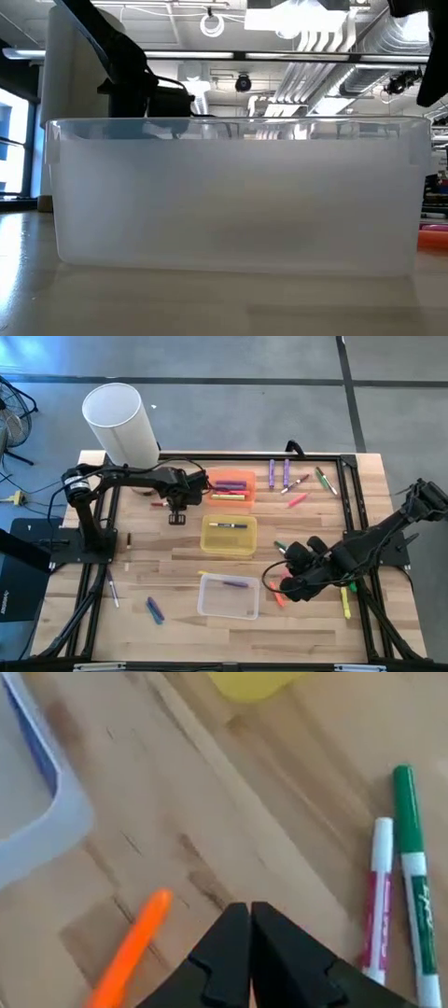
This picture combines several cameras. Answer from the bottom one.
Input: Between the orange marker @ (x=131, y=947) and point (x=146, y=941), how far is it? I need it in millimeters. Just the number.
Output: 8
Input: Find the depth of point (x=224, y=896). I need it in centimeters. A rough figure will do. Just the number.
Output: 23
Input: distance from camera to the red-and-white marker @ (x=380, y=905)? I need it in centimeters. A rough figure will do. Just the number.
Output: 22
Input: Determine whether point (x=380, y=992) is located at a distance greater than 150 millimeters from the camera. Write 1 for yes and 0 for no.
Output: 0
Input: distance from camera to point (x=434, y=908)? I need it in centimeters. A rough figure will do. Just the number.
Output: 23
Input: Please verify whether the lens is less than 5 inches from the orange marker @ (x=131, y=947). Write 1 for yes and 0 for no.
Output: 0
